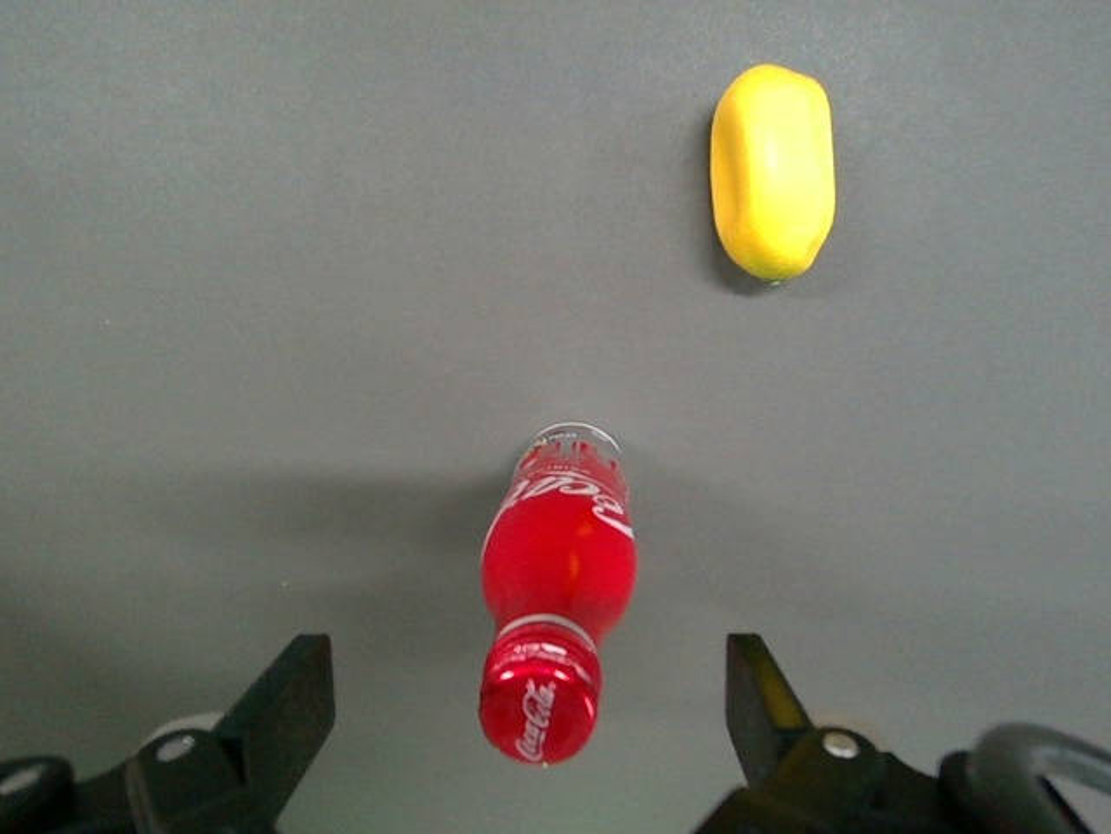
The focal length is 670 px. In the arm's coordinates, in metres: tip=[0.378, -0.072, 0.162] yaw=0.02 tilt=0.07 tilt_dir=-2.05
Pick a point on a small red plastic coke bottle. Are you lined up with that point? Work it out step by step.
Small red plastic coke bottle: pixel (561, 548)
Going straight down, the gripper lands at: (522, 647)
Gap right in the picture ≈ 0.008 m
Gap up in the picture ≈ 0.008 m
Picture right, in the arm's axes = (cos(yaw), sin(yaw)) = (cos(0.02), sin(0.02)) = (1.000, 0.020)
Picture up, in the arm's axes = (-sin(yaw), cos(yaw)) = (-0.020, 1.000)
Move = gap right × picture right + gap up × picture up = 0.008 × (1.000, 0.020) + 0.008 × (-0.020, 1.000) = (0.008, 0.008) m
Target = tip + move = (0.378, -0.072) + (0.008, 0.008) = (0.386, -0.064) m
Distance to move = √(0.008² + 0.008²) = 0.011 m
Lined up (within 0.02 m)? 0.011 < 0.02, so yes
